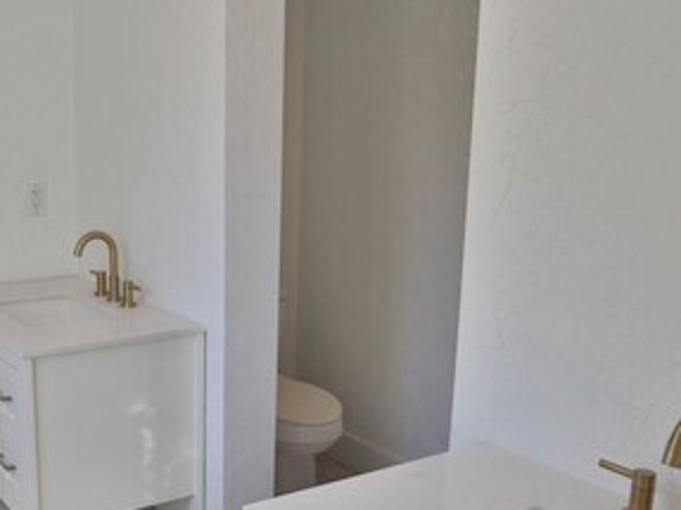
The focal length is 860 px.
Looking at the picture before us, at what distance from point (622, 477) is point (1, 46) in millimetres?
2325

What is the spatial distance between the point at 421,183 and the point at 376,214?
0.81 feet

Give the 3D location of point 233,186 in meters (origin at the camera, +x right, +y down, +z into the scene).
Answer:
(-0.29, -0.18, 2.30)

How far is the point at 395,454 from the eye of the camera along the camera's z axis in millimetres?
3368

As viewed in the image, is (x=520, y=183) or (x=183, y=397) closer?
(x=520, y=183)

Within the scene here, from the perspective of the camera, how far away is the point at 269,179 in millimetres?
2380

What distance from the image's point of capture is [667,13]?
141cm

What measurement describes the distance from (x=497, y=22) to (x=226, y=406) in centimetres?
125

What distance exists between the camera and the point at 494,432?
1708mm

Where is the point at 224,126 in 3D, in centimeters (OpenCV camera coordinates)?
(-31, -33, 227)

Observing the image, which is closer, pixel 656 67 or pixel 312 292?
pixel 656 67

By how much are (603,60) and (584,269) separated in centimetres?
34

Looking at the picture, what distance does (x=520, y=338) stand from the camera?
5.43 ft

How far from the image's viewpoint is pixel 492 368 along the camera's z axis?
171 centimetres

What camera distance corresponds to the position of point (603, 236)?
4.98 ft

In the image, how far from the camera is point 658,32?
1.43 metres

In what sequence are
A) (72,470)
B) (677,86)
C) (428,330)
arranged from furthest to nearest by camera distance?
1. (428,330)
2. (72,470)
3. (677,86)

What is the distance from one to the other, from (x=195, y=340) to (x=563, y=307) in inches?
45.0

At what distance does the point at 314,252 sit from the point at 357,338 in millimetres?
403

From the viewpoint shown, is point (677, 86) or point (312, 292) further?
point (312, 292)

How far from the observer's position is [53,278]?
118 inches

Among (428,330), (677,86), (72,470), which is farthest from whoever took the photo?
(428,330)

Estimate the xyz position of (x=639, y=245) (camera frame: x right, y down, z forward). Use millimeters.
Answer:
(460, -10, 1469)
